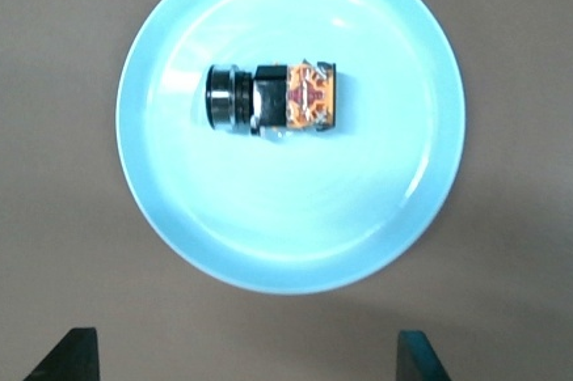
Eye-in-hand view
[INFO] the blue plate located at (182, 200) lateral offset from jaws: 45 mm left.
[INFO] TCP move to the switch located at (273, 96) (L/R, U/D, F/B): 7 mm right, 89 mm up, 102 mm forward.
[INFO] Wrist image vertical direction from the gripper's centerline for the blue plate located at (182, 200): Up.
[INFO] approach-axis distance from fingertips to the blue plate located at (182, 200): 127 mm.
